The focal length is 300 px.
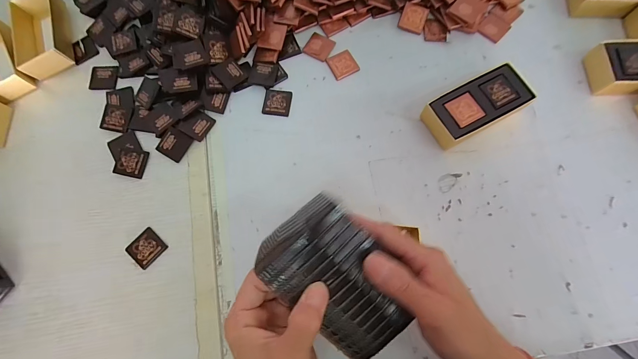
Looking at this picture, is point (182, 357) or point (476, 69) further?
point (476, 69)

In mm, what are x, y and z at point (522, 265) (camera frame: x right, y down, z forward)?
(216, 92, 321)

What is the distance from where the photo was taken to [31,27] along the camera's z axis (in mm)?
430

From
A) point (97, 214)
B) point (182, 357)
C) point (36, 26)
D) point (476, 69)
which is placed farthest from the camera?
point (36, 26)

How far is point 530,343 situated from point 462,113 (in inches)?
9.71

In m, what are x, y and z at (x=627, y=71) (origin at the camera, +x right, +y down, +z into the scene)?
(0.361, -0.127, 0.353)

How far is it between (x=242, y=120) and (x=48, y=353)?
12.81 inches

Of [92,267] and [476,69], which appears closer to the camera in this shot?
[92,267]

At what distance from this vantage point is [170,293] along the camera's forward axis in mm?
328

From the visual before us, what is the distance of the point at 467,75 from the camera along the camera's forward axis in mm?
389

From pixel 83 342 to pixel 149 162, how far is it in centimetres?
20.4

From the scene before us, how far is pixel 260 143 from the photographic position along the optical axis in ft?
1.221

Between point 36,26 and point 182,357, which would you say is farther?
point 36,26

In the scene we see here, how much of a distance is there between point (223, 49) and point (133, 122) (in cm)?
14.6

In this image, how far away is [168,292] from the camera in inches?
12.93

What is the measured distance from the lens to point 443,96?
13.67 inches

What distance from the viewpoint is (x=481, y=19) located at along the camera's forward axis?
40.7 cm

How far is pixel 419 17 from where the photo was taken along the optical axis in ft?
1.319

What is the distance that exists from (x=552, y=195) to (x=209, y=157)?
1.321 feet

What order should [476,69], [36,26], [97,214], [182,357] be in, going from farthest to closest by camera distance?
[36,26], [476,69], [97,214], [182,357]

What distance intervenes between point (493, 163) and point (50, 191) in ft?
1.717

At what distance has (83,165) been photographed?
0.366 meters

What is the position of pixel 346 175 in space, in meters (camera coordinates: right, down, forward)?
(0.033, -0.005, 0.356)
